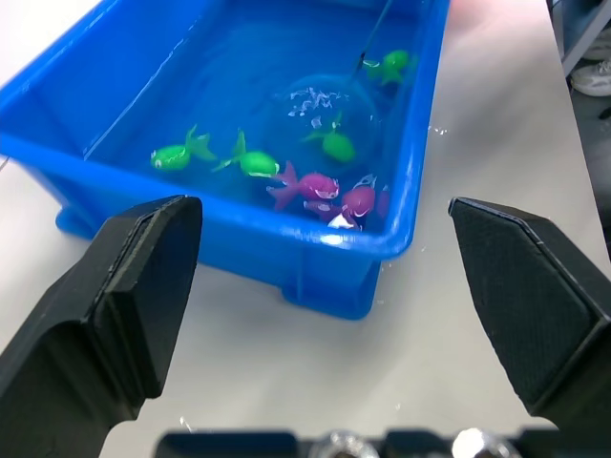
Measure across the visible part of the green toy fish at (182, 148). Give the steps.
Actual span ≈ 3.4 cm
Edges: (151, 158), (208, 141)
Apparent span = √((208 - 151)² + (158 - 141)²) = 59 px
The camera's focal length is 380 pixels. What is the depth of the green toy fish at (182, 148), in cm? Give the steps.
Depth = focal length × actual span / apparent span = 380 × 3.4 / 59 = 21.9 cm
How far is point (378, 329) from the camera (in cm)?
18.3
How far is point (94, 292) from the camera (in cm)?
5.7
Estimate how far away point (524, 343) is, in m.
0.069
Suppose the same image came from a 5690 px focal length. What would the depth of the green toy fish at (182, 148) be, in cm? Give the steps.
Depth = focal length × actual span / apparent span = 5690 × 3.4 / 59 = 327.9 cm
